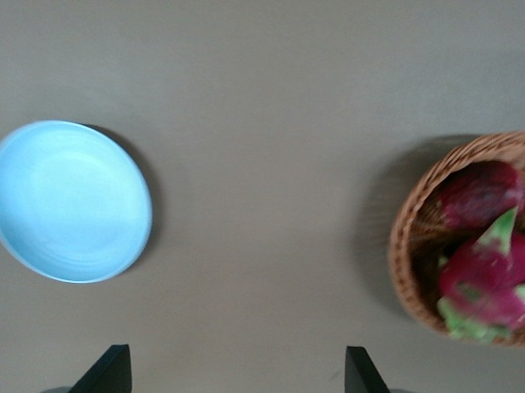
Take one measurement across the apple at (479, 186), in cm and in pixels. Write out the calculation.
True size ≈ 6.6 cm
Edge pixels: (473, 164), (490, 224)
Size in pixels = √((490 − 473)² + (224 − 164)²) = 62 px
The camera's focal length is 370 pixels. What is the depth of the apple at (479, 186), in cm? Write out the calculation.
Distance from the camera = focal length × true size ÷ size in pixels = 370 × 6.6 ÷ 62 = 39.4 cm
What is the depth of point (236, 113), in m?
0.423
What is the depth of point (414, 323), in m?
0.492
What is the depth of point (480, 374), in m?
0.511
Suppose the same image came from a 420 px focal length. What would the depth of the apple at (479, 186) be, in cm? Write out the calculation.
Distance from the camera = focal length × true size ÷ size in pixels = 420 × 6.6 ÷ 62 = 44.7 cm
